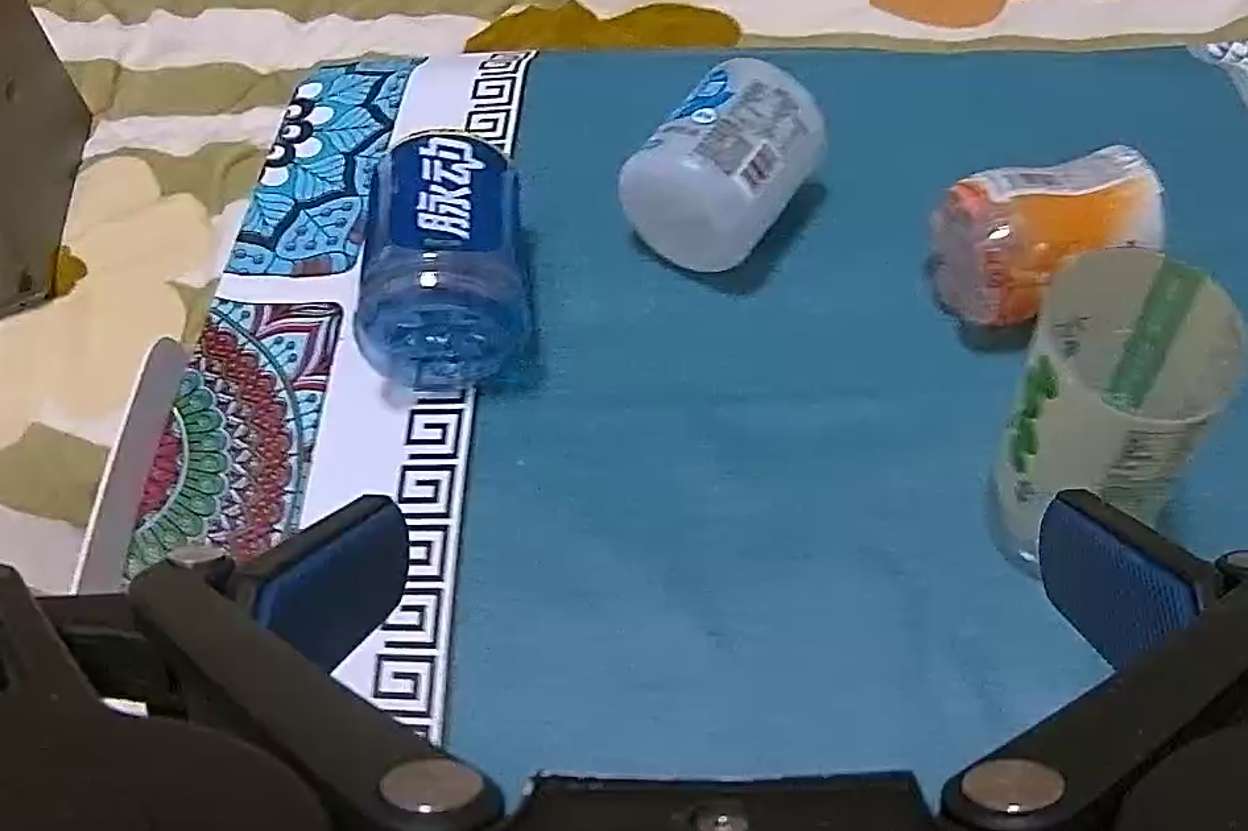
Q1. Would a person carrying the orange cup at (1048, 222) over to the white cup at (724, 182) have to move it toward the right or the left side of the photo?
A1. left

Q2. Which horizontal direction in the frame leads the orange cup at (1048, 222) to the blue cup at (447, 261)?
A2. left

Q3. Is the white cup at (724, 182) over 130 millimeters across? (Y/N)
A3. N

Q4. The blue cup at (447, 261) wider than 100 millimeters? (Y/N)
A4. N

